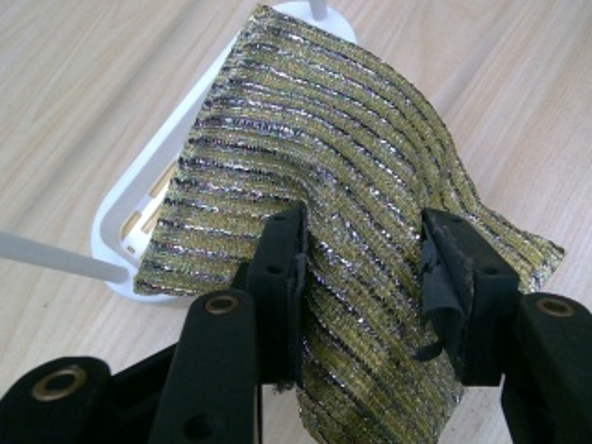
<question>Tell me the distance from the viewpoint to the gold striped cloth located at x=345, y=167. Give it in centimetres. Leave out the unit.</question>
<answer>10.5</answer>
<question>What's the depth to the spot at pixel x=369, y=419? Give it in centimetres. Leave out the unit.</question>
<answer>9.0</answer>
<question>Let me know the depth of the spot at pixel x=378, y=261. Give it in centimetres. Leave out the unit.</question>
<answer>9.6</answer>
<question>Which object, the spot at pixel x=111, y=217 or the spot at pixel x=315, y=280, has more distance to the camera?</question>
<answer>spot at pixel x=111, y=217</answer>
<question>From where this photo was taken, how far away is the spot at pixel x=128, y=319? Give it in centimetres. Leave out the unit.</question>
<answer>20.3</answer>
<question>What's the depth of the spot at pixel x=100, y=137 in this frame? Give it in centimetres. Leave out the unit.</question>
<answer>23.6</answer>
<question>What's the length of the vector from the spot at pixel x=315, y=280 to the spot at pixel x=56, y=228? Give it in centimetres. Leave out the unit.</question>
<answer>18.5</answer>
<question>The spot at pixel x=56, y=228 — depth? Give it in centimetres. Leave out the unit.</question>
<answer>22.5</answer>
